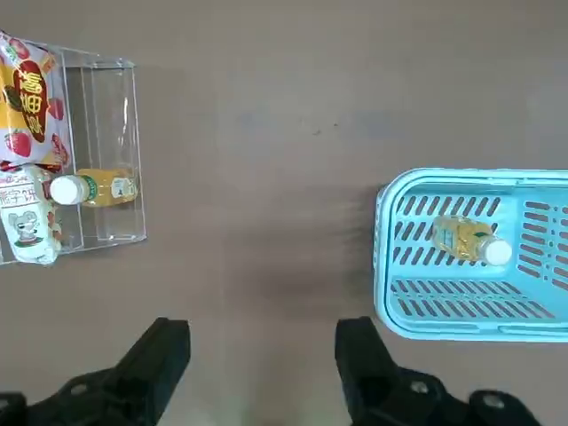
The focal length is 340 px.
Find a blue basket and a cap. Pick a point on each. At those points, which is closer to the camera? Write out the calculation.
Blue basket: at (435, 296), depth ~ 55.7 cm
Cap: at (67, 190), depth ~ 46.4 cm
Compare the depths: 46.4 < 55.7
Closer to the camera: cap
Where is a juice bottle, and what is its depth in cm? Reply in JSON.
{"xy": [95, 186], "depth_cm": 50.7}
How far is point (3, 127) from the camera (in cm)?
43.5
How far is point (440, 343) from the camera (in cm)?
66.6
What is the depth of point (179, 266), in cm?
64.7
